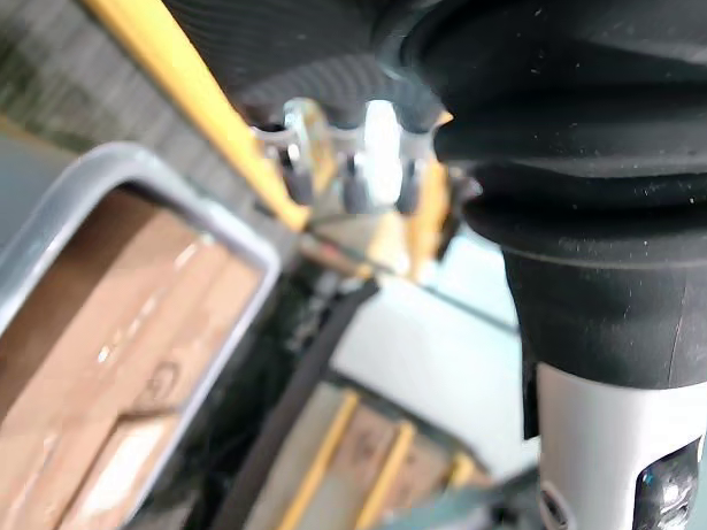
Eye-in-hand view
please estimate depth for the surface at 678,399
Answer: 5.9 cm
please estimate depth for the surface at 506,235
Answer: 6.1 cm
please estimate depth for the surface at 250,117
Answer: 10.8 cm
please estimate depth for the surface at 539,315
Answer: 6.8 cm
please estimate depth for the surface at 643,362
Answer: 5.8 cm
please estimate depth for the surface at 525,299
Answer: 7.0 cm
What distance is the surface at 571,321 from the camera at?
Answer: 6.3 cm
